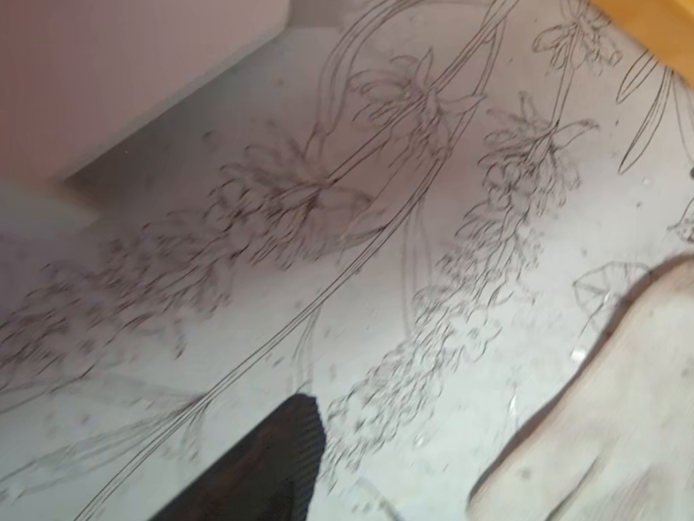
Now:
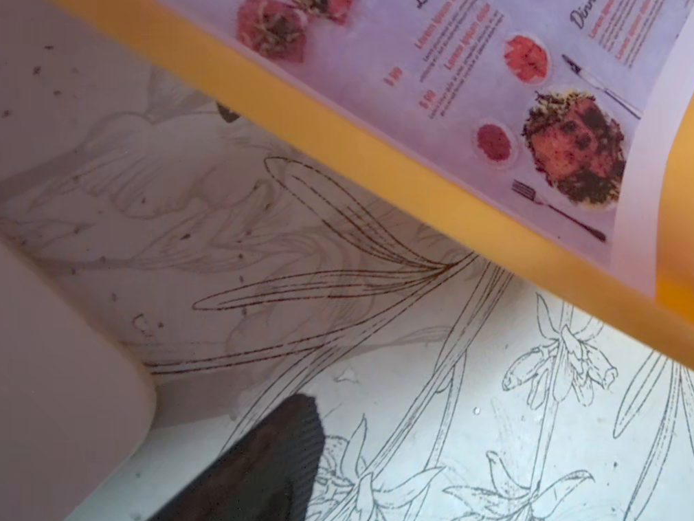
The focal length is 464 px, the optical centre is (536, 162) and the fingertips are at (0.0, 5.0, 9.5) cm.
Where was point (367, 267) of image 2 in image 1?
out of view
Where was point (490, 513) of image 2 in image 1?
[521, 134]
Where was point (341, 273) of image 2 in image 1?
out of view
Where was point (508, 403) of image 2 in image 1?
[536, 61]
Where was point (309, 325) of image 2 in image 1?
out of view
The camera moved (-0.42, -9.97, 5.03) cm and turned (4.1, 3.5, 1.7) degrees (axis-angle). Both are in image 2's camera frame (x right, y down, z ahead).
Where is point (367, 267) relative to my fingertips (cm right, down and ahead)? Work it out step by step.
Match in image 1: out of view, so can't triangulate
Depth ≈ 14.3 cm
Right of the camera ≈ -5.2 cm
Down from the camera ≈ 3.0 cm
Offset = (right, down, depth) − fingertips = (-5.2, 3.0, 14.3) − (0.0, 5.0, 9.5) = (-5.2, -2.0, 4.8) cm
Between the fingers? no
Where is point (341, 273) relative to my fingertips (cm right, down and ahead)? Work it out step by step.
Match in image 1: out of view, so can't triangulate
Depth ≈ 14.1 cm
Right of the camera ≈ -5.9 cm
Down from the camera ≈ 3.2 cm
Offset = (right, down, depth) − fingertips = (-5.9, 3.2, 14.1) − (0.0, 5.0, 9.5) = (-5.9, -1.8, 4.6) cm
Between the fingers? no
